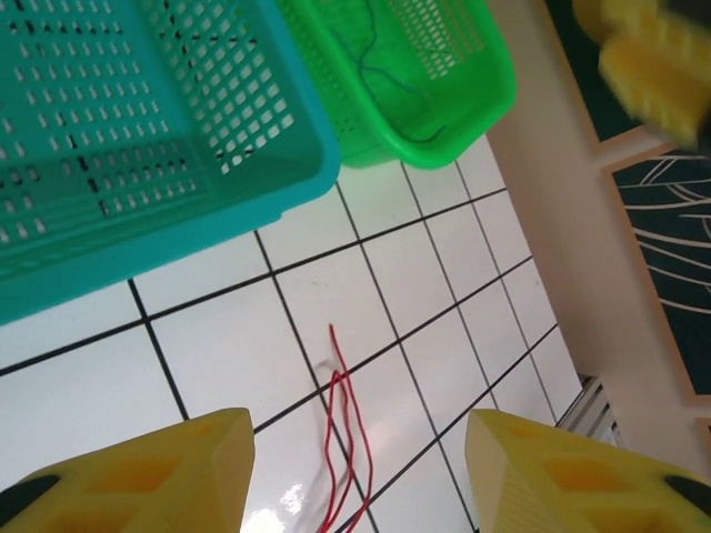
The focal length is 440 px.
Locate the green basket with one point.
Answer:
[444,122]

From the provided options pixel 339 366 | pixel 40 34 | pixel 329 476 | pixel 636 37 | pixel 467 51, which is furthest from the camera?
pixel 467 51

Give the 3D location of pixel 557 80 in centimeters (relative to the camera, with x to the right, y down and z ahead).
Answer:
(26.9, -24.9, 57.4)

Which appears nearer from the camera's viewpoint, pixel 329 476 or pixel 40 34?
pixel 40 34

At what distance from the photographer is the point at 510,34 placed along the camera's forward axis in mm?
596

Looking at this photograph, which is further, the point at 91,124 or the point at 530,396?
the point at 530,396

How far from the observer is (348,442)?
1.161 feet

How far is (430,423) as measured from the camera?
414 millimetres

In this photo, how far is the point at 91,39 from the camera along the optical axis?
295mm

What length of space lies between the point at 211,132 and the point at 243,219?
12.5 cm

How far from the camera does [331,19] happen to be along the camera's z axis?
0.448 metres

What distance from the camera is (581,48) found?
21.50 inches

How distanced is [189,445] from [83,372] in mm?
222

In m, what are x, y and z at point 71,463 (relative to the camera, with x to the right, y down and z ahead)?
(-0.045, 0.031, 0.069)

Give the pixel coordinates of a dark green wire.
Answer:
(391, 80)

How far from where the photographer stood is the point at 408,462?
0.387 metres

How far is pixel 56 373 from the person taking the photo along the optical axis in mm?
245

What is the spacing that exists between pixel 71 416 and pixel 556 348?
1.819 feet

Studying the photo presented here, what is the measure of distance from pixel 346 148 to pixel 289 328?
161 millimetres
